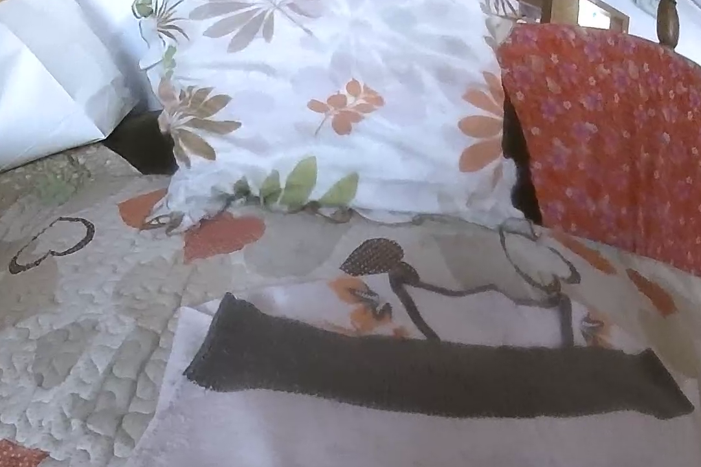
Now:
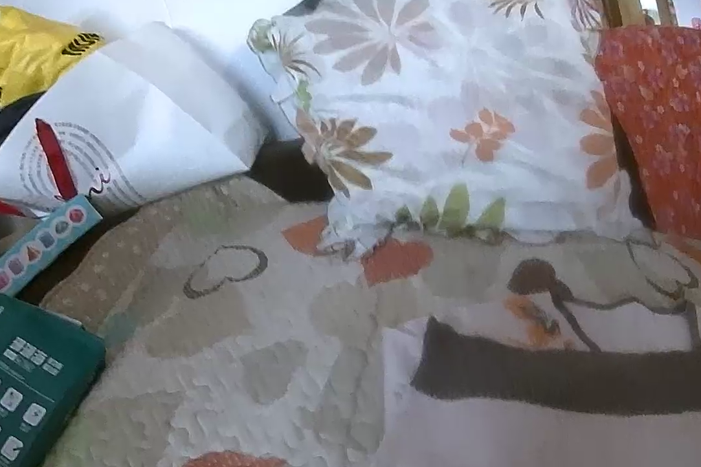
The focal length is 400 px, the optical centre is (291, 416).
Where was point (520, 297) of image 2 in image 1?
[351, 278]
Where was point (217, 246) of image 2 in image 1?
[55, 218]
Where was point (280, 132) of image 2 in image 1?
[149, 102]
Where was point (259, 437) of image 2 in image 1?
[34, 426]
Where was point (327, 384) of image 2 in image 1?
[108, 368]
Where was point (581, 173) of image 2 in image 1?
[454, 154]
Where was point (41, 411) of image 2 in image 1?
out of view
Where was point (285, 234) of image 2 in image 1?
[120, 206]
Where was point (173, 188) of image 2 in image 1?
[28, 156]
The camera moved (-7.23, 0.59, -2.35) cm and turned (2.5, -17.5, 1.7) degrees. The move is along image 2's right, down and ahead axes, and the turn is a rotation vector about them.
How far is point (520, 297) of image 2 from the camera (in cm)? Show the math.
In image 1: (351, 278)
Lens distortion: too large to triangulate
Depth by eye: about 32.0 cm
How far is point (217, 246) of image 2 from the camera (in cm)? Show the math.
In image 1: (55, 218)
Lens distortion: too large to triangulate
Depth by eye: about 50.7 cm
